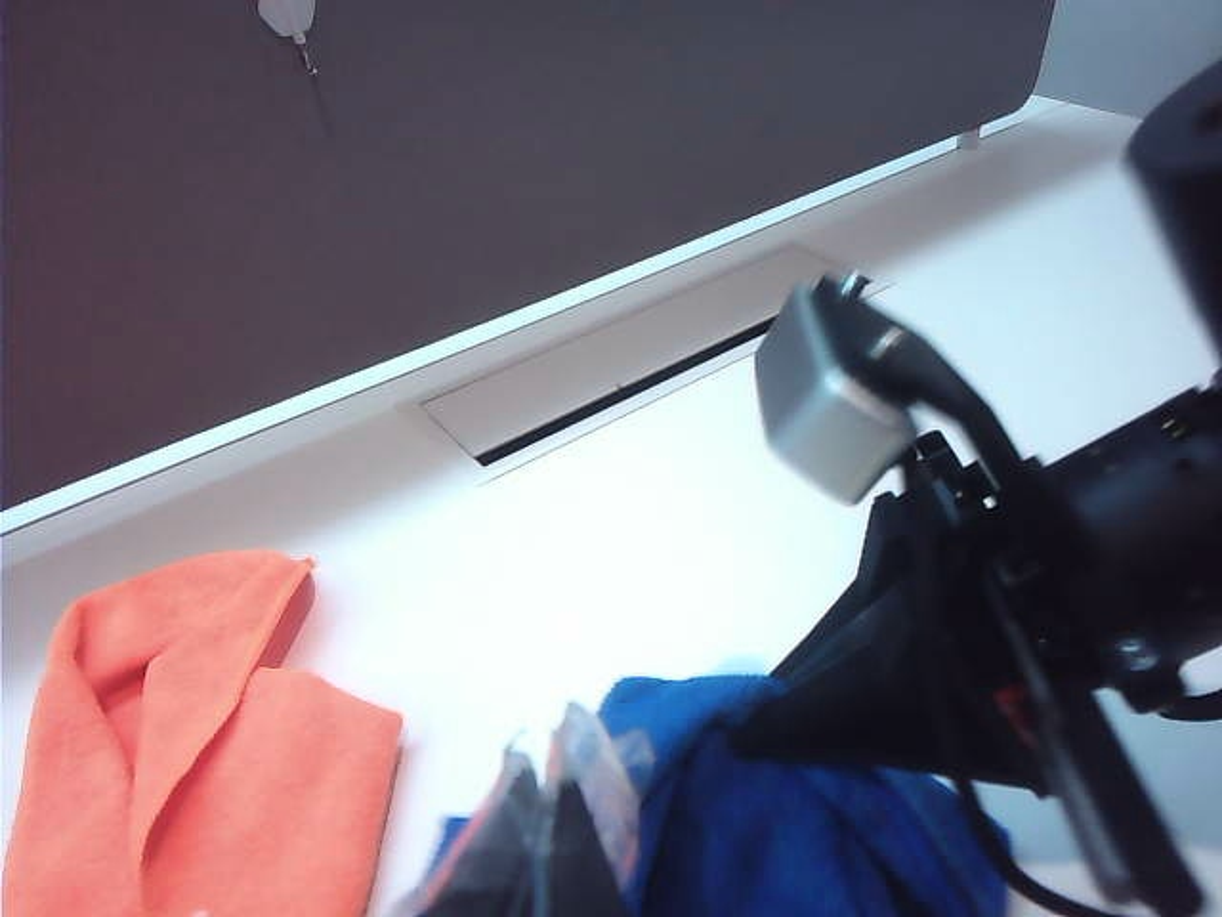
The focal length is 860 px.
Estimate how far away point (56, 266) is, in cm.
46.3
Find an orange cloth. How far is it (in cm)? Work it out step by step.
Location: (191, 747)
Edges: (29, 733), (400, 733)
Span in the image = 400 - 29 = 371 px
Actual span: about 16.5 cm
Depth = focal length * actual span / span in the image = 860 * 16.5 / 371 = 38.2 cm
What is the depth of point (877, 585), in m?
0.242
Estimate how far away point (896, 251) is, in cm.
75.8
